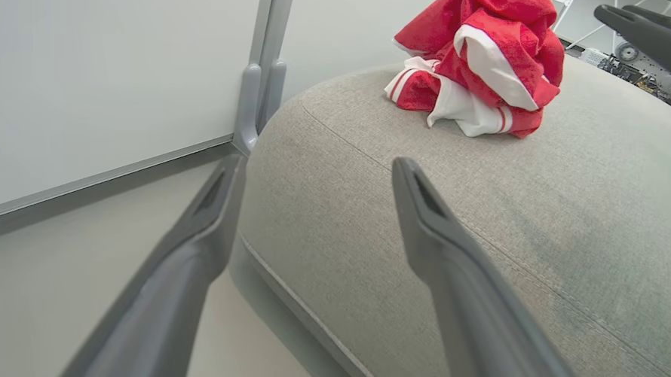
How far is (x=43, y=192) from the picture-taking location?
514 millimetres

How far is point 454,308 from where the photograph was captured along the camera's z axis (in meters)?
0.07

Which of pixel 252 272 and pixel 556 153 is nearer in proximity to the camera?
pixel 556 153

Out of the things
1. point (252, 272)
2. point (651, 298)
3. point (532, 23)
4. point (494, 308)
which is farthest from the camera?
point (252, 272)

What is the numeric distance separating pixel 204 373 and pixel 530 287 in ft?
1.32

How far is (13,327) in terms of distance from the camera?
0.45 meters

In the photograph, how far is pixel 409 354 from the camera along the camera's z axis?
1.273 feet

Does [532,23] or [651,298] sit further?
[532,23]

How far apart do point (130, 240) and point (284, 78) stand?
0.43m

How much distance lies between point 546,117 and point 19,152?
711mm

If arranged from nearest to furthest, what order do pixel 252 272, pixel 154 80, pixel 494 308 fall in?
pixel 494 308 → pixel 154 80 → pixel 252 272

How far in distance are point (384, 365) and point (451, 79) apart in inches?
12.52

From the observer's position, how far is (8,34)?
359 mm

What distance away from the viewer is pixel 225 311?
1.836 feet

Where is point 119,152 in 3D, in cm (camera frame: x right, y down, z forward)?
(-35.1, -5.9, 57.4)

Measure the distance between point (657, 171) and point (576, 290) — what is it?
0.980 ft

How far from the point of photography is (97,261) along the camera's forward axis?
0.54 m

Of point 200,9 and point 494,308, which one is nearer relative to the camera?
point 494,308

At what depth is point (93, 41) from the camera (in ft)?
1.42

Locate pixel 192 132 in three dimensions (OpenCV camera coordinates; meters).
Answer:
(-0.268, -0.106, 0.674)

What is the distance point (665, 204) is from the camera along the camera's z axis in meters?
0.43

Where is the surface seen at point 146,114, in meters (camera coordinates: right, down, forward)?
(-0.304, -0.121, 0.568)

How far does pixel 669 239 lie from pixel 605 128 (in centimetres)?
23.9
